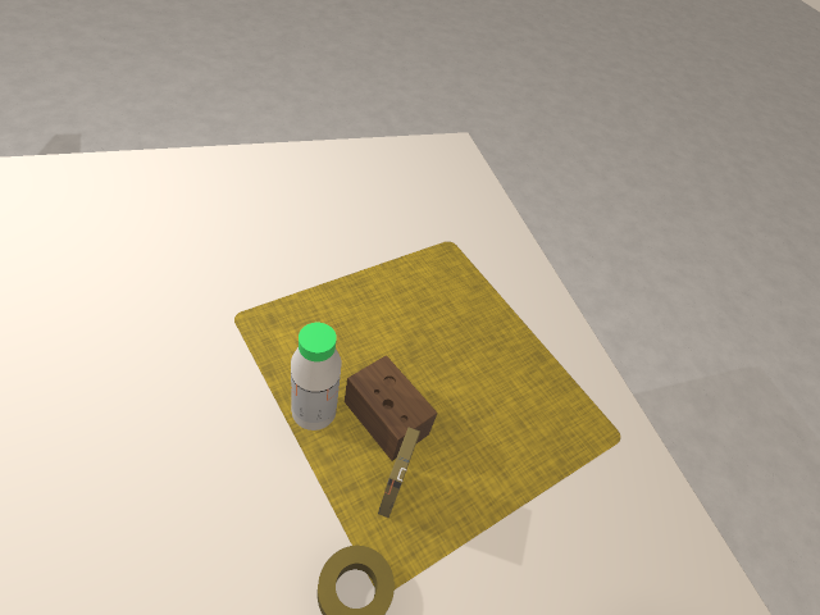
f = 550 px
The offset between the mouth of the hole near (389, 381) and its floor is 0.4 cm.
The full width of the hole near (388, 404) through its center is 1.0 cm.
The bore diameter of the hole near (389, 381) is 1.2 cm.
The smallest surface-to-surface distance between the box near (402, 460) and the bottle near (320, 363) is 7.4 cm.
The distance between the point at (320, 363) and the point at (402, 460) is 10.1 cm.
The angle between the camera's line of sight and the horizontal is 50 degrees.
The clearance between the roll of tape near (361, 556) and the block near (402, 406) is 8.4 cm.
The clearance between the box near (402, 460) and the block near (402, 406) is 0.6 cm.
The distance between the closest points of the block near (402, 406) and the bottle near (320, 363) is 0.9 cm.
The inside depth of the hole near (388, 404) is 1.1 cm.
